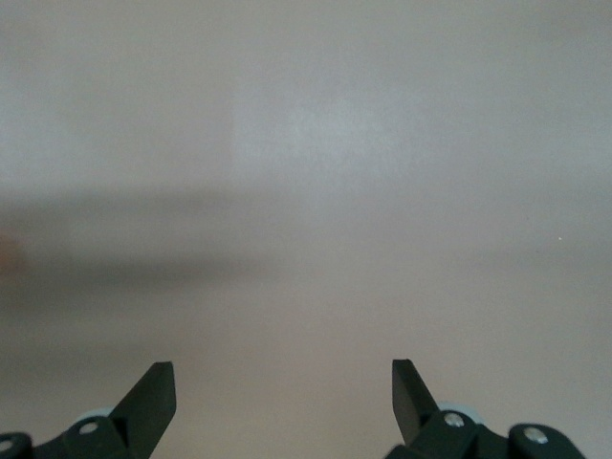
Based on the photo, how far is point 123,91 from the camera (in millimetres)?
467

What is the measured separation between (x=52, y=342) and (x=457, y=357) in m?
0.60

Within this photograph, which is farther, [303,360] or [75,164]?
[303,360]

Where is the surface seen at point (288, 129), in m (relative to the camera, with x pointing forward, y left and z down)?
(0.497, 0.027, -0.136)

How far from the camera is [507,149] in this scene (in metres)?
0.54

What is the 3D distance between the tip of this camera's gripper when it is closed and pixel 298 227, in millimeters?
364

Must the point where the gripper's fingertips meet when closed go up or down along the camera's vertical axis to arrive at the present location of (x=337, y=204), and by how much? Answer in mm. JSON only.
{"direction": "up", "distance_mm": 98}

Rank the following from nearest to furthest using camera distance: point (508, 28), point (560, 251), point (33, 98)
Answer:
1. point (33, 98)
2. point (508, 28)
3. point (560, 251)

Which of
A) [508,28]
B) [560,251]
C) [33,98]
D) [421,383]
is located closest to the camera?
[421,383]

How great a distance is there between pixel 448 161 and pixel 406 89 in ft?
0.39

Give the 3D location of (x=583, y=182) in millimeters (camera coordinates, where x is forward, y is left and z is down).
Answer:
(558, -419, -74)

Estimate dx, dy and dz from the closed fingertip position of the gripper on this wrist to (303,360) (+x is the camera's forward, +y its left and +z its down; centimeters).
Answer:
(39.6, -0.4, 13.7)

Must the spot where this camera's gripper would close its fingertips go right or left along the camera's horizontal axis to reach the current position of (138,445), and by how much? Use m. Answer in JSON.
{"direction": "left", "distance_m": 0.045}

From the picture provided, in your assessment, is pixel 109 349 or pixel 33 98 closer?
pixel 33 98

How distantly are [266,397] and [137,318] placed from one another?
0.23 m

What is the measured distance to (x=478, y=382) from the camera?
1.969 ft

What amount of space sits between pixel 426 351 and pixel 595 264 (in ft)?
1.00

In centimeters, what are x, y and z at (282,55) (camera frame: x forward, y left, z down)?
(48.0, 3.4, -22.8)

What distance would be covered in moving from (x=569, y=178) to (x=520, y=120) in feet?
0.40

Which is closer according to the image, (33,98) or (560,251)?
(33,98)

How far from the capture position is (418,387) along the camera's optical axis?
12.3 cm

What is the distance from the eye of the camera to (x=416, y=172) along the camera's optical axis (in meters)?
0.53

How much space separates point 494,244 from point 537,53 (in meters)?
0.28

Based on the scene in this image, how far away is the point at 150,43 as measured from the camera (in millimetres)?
461

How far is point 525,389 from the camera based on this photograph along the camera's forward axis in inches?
24.11

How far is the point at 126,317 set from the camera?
51.9 cm

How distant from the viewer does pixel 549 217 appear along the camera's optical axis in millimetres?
562
